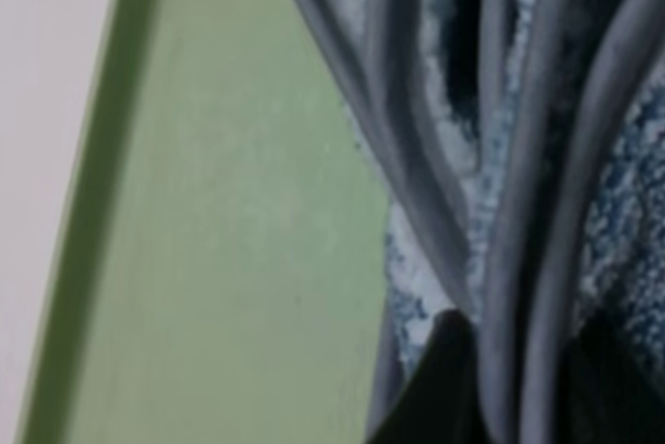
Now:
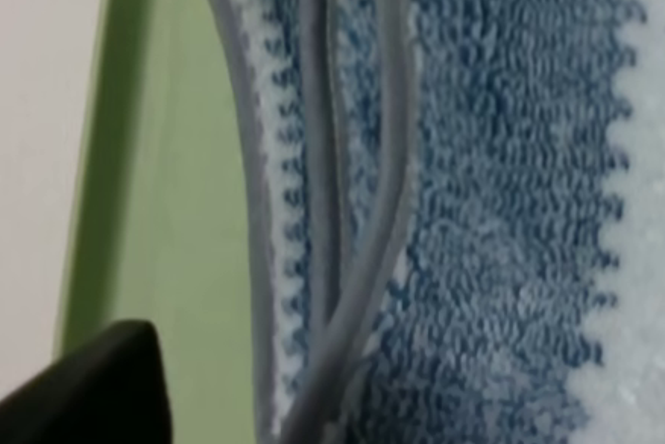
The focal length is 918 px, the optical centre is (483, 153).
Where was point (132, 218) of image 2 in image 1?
[100, 294]
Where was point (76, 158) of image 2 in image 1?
[49, 232]
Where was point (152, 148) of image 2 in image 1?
[125, 226]
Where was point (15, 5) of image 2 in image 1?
[1, 77]
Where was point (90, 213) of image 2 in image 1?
[58, 286]
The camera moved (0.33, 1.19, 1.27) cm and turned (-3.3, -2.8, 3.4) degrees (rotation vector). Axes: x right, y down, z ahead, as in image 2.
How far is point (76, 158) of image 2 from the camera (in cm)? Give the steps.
Same point in image 1: (49, 232)
Lens distortion: small
Without the rotation = (49, 232) rotated by (3.3, 2.8, -3.4) degrees = (108, 201)
Parallax in y = 201 - 158 = 43 px
Pixels from centre = 201 - 153 = 48 px
Depth = (focal length * move down - pixels from centre * move ahead) / parallax = (918 * 1.19 - 48 * 1.27) / 43 = (1092.42 - 60.96) / 43 = 1031.46 / 43 = 24.0 cm
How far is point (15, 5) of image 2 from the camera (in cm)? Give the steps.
Same point in image 1: (1, 77)
Lens distortion: too large to triangulate
Estimated depth ~ 25.9 cm
